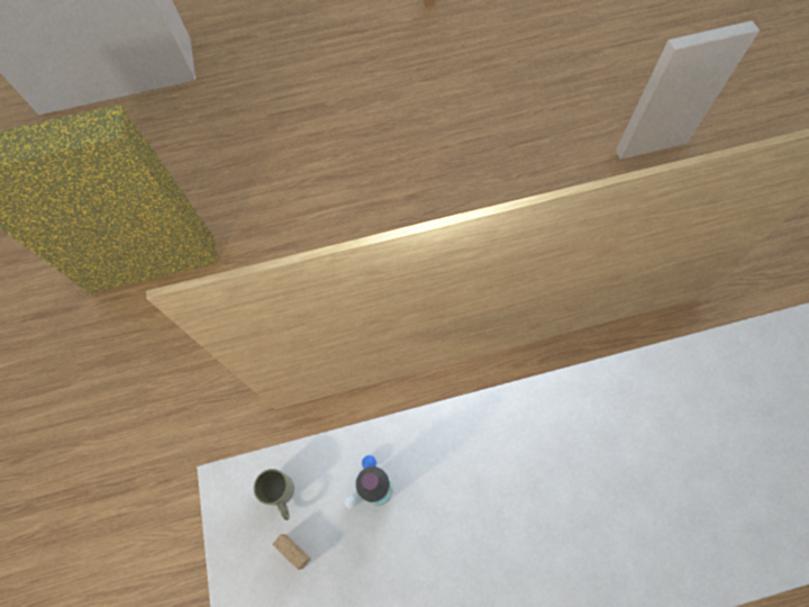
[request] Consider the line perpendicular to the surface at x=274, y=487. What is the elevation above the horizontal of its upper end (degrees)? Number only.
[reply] 90
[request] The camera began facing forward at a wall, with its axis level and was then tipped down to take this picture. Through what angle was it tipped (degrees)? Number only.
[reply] 66
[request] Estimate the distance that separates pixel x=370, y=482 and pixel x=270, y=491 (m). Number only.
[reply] 0.289
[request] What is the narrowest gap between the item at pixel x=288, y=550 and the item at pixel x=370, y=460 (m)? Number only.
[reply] 0.208
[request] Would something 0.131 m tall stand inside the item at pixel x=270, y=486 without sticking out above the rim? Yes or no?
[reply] No
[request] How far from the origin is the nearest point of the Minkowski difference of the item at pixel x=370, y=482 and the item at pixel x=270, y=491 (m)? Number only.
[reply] 0.149
